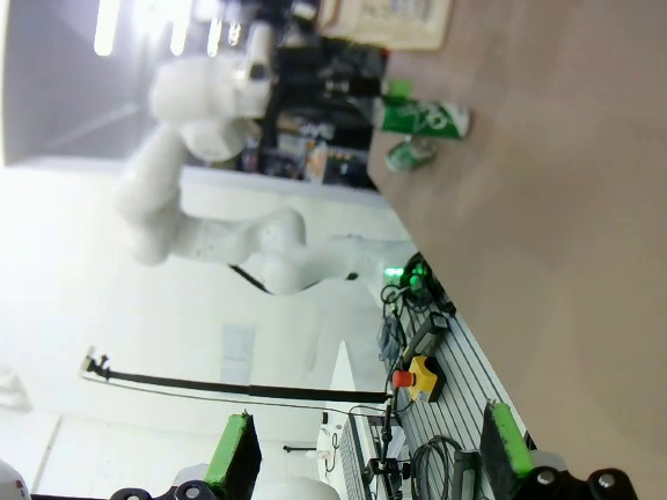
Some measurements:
how wide is the can at (412, 153), more than 3 centimeters?
Answer:
Yes.
If I'm looking through this camera, how far away is the can at (412, 153) in centimetres? Tell me briefly.
Answer:
Looks like 71.2 centimeters.
